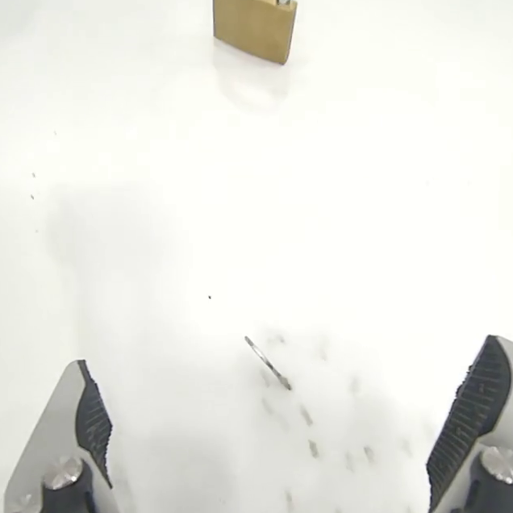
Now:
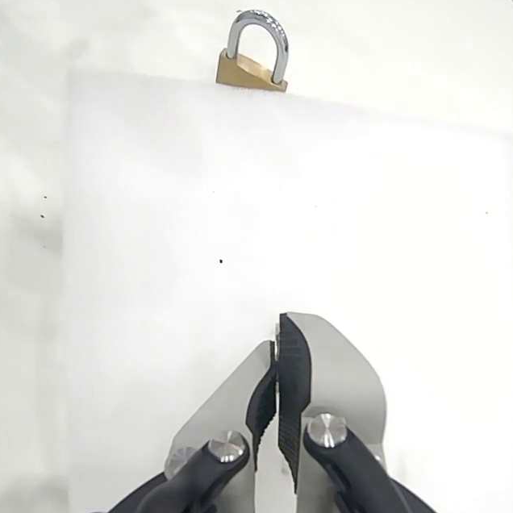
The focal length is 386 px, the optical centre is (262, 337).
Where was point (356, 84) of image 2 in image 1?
out of view
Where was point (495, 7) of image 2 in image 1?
out of view
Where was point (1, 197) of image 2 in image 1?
out of view
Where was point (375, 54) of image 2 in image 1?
out of view
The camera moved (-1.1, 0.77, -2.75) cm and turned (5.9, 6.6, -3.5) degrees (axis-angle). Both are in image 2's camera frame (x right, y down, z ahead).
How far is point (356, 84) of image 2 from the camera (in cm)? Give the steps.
In image 1: out of view, so can't triangulate
Estimated depth ≈ 29.6 cm
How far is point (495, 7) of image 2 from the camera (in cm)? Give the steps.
In image 1: out of view, so can't triangulate
Estimated depth ≈ 39.4 cm
